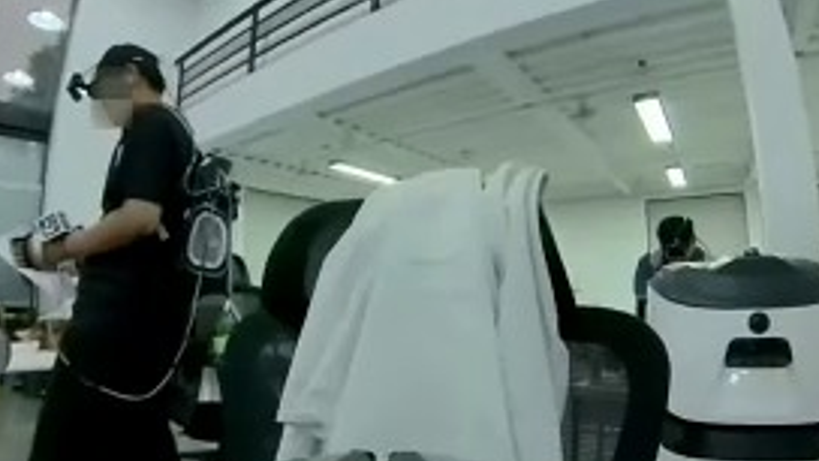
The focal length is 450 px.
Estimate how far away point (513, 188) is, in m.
0.441
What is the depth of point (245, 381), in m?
0.548
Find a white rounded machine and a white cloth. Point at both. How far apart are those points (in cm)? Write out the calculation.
White rounded machine: pixel (754, 348), depth ≈ 93.4 cm
White cloth: pixel (426, 323), depth ≈ 39.6 cm
Gap in the image plane ≈ 89.3 cm
Depth gap = 93.4 - 39.6 = 53.8 cm
Total distance = √(gap in the image plane² + depth gap²) = √(89.3² + 53.8²) = 104.3 cm
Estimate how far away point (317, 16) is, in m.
3.502
